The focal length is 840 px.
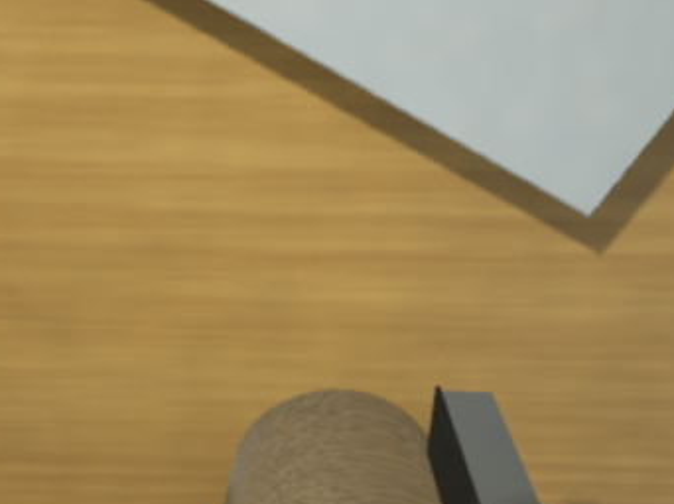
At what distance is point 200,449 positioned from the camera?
24.7 centimetres

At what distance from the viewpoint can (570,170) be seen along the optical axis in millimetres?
192

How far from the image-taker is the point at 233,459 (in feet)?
0.820

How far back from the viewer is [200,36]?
0.193m

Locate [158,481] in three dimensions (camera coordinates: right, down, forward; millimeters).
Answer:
(-54, 69, 252)

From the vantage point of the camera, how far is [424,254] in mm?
224

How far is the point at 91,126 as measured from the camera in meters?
0.200

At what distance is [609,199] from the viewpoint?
0.221m

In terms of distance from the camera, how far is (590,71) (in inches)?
7.18

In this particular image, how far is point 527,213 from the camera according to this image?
0.221 meters
